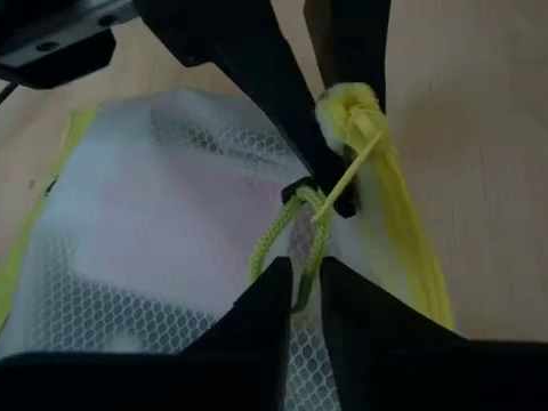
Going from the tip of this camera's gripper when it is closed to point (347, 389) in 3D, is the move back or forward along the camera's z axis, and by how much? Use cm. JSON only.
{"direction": "back", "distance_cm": 3.4}

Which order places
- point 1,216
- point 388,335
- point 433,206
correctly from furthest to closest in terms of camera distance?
point 1,216
point 433,206
point 388,335

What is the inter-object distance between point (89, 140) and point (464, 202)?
183 millimetres

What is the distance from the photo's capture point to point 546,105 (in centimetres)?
16.8

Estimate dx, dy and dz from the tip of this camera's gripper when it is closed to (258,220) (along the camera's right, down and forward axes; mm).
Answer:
(-13, -14, 45)

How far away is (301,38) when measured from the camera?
0.704 feet

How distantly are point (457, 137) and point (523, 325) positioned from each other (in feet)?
0.277

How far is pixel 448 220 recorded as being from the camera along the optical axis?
16.4 cm

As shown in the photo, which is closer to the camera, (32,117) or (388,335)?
(388,335)

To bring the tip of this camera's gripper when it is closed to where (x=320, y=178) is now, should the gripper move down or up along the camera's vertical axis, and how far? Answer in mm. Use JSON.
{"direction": "up", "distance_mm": 28}

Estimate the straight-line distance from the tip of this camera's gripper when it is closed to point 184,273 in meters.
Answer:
0.062

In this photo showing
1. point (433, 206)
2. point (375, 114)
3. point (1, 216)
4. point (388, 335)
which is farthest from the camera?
point (1, 216)

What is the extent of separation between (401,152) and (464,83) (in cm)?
4.5

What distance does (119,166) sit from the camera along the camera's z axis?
6.92 inches

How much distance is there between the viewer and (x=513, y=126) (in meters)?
0.169

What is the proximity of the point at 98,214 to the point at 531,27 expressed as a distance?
0.224m

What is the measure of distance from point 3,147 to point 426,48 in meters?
0.282

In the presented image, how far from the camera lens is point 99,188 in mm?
176

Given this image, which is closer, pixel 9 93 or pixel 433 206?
pixel 433 206

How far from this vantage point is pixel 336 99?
102 millimetres

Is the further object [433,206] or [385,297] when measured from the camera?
[433,206]

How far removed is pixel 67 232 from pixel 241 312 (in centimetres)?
13.4

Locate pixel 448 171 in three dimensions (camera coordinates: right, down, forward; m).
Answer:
(0.079, -0.015, 0.170)

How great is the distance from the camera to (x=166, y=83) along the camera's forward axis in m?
0.233

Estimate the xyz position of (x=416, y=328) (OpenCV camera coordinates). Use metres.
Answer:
(0.024, 0.021, 0.063)

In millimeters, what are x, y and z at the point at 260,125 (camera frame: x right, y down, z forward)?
(-6, -37, 168)

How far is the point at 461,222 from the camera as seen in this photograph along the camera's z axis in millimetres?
162
